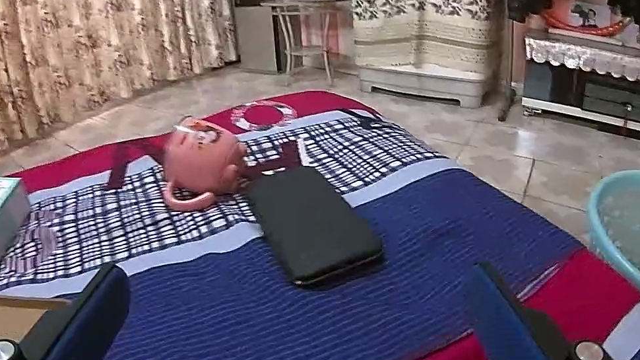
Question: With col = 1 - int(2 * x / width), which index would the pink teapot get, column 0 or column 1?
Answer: column 1

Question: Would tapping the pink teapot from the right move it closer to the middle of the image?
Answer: no

